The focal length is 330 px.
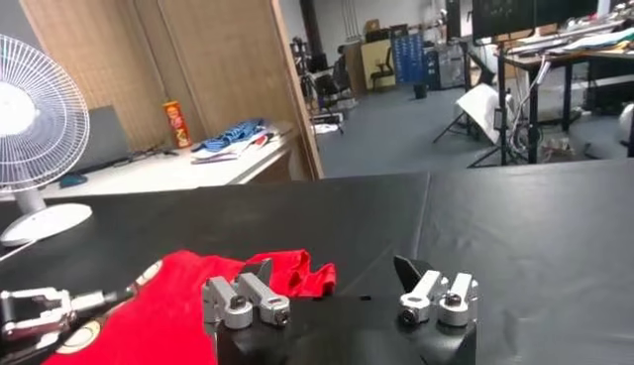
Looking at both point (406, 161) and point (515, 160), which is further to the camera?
point (406, 161)

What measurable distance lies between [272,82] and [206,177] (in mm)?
728

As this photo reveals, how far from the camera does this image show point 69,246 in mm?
659

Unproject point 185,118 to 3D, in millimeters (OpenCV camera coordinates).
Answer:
(-668, -348, 1630)

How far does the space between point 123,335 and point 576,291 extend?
431 millimetres

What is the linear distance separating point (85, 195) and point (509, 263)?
115.6 centimetres

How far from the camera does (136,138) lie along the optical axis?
5.449 ft

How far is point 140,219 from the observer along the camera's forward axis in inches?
28.01

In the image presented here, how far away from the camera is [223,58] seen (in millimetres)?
1477

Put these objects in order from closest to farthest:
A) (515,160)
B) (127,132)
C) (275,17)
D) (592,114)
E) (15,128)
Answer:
(15,128) < (275,17) < (127,132) < (515,160) < (592,114)

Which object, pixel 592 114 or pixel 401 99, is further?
pixel 401 99

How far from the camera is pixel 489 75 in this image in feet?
11.010

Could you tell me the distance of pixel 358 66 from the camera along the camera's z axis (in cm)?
669.0

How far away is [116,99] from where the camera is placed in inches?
62.62

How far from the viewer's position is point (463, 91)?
16.692 ft

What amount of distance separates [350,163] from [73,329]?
2987mm

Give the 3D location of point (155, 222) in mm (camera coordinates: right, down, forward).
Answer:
(-339, 71, 672)

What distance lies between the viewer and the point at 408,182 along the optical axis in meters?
0.576

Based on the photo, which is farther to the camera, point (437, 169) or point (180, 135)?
point (437, 169)

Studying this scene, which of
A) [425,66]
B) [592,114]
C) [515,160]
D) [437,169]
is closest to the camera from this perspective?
[515,160]

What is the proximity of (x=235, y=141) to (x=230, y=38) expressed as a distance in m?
0.628

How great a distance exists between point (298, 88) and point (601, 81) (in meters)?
3.240

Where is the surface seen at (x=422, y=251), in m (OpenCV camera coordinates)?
(0.124, 0.076, 0.390)
